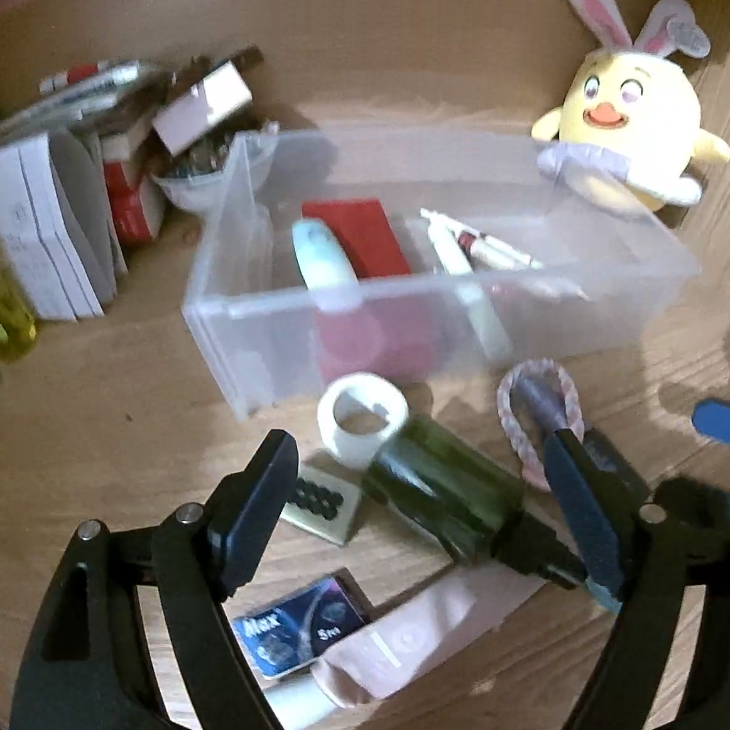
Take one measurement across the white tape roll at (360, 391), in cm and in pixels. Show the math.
Real size: about 4.0 cm
Edges: (328, 450), (387, 380)
Size in the image = sqrt((387 - 328)^2 + (450 - 380)^2) = 92 px
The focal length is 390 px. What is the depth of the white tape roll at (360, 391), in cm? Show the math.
Distance = focal length * real size / size in the image = 390 * 4.0 / 92 = 17.0 cm
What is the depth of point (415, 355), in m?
0.175
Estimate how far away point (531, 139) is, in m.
0.267
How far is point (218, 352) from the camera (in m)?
0.132
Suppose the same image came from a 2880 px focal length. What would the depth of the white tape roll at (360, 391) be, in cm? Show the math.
Distance = focal length * real size / size in the image = 2880 * 4.0 / 92 = 125.2 cm
